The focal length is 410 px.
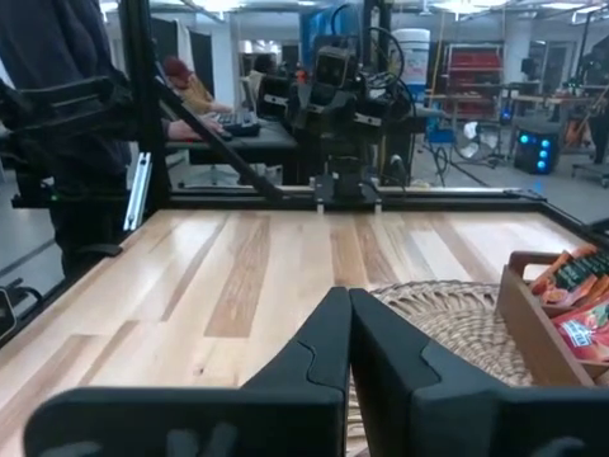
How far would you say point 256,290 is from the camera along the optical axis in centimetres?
48.8

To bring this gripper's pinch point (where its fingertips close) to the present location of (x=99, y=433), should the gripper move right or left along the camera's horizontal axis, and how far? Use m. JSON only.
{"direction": "left", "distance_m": 0.030}

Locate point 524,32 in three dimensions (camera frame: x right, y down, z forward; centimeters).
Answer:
(224.7, -199.8, 414.6)

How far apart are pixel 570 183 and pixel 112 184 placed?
4.47 m

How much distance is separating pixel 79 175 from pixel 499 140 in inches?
177.31

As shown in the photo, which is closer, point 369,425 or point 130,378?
point 369,425

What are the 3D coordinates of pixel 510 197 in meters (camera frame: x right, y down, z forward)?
(0.409, -0.061, 0.808)

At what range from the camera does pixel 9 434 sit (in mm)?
281

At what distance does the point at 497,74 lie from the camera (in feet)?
14.06

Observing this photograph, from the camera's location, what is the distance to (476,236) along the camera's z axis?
2.133 feet

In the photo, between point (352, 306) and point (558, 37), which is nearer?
point (352, 306)

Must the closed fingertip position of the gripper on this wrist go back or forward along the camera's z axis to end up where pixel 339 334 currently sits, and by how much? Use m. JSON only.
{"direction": "back", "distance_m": 0.032}

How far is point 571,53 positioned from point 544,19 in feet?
1.46

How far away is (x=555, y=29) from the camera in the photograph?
410.6 cm

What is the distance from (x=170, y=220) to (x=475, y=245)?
502mm

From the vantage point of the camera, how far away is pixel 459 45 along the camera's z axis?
4196 millimetres

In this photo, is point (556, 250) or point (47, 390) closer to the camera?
point (47, 390)

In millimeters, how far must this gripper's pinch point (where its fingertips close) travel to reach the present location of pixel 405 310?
353

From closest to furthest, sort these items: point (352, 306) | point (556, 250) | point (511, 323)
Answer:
point (352, 306)
point (511, 323)
point (556, 250)

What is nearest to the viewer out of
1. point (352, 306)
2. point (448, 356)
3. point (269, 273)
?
point (448, 356)

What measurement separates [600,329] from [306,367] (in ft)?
1.11

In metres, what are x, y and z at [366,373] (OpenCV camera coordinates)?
(0.013, 0.030, 0.084)

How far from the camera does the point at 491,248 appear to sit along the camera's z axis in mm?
606

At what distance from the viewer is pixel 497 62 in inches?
166.89

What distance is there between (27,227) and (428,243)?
11.351ft

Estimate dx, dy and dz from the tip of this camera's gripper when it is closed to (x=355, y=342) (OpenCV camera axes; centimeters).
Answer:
(-0.1, 0.4, -2.3)

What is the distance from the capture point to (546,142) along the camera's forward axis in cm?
430.0
